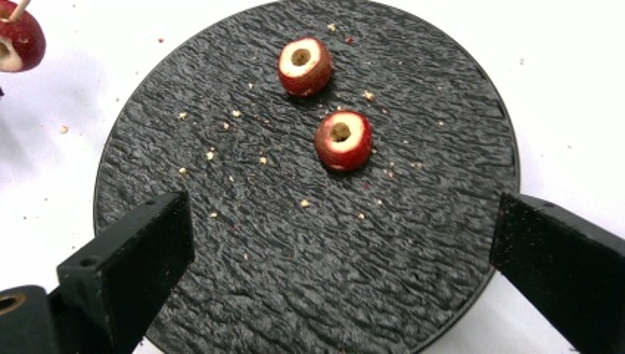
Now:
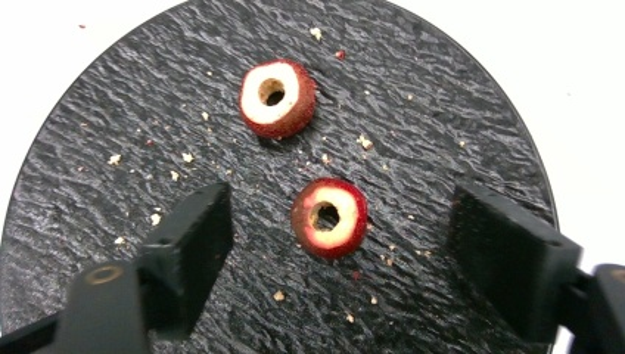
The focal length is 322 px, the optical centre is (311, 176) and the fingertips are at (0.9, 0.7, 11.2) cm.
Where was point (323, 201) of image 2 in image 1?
[338, 123]
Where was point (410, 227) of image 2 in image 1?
[406, 149]
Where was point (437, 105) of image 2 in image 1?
[419, 66]
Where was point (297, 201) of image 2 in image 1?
[319, 125]
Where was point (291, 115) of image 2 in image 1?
[314, 71]
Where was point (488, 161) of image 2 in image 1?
[459, 96]
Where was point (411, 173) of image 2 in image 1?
[405, 115]
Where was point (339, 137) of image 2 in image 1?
[349, 94]
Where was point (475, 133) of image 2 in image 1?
[448, 80]
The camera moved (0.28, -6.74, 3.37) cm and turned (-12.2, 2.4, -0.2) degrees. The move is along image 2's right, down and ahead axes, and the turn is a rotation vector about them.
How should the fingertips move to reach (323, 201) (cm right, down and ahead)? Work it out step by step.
Match in image 1: (338, 123)
Lens distortion: small
Corrected for the turn = (338, 123) rotated by (12.2, -2.4, 0.2) degrees = (326, 49)
Disparity in y = 49 − 201 = -152 px
Pixels from centre = 49 − 176 = -127 px
Depth = (focal length × move down − pixels from centre × move ahead) ÷ disparity = (322 × (-6.74) − (-127) × 3.37) ÷ (-152) = (-2170.28 − (-427.99)) ÷ (-152) = -1742.29 ÷ (-152) = 11.5 cm
Right of the camera = (x − centre x) × depth ÷ focal length = (323 − 311) × 11.5 ÷ 322 = 0.4 cm
Down from the camera = (y − centre y) × depth ÷ focal length = (201 − 176) × 11.5 ÷ 322 = 0.9 cm
From the fingertips = (right, down, depth) − fingertips = (0.4, 0.9, 11.5) − (0.9, 0.7, 11.2) = (-0.5, 0.2, 0.3) cm
Between the fingers? yes
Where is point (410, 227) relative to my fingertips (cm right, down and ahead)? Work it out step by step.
Match in image 1: (406, 149)
Lens distortion: small
Corrected for the turn = (406, 149) rotated by (12.2, -2.4, 0.2) degrees = (395, 79)
Disparity in y = 79 − 227 = -148 px
Pixels from centre = 79 − 176 = -97 px
Depth = (focal length × move down − pixels from centre × move ahead) ÷ disparity = (322 × (-6.74) − (-97) × 3.37) ÷ (-148) = (-2170.28 − (-326.89)) ÷ (-148) = -1843.39 ÷ (-148) = 12.5 cm
Right of the camera = (x − centre x) × depth ÷ focal length = (410 − 311) × 12.5 ÷ 322 = 3.8 cm
Down from the camera = (y − centre y) × depth ÷ focal length = (227 − 176) × 12.5 ÷ 322 = 2.0 cm
From the fingertips = (right, down, depth) − fingertips = (3.8, 2.0, 12.5) − (0.9, 0.7, 11.2) = (2.9, 1.3, 1.3) cm
Between the fingers? maybe
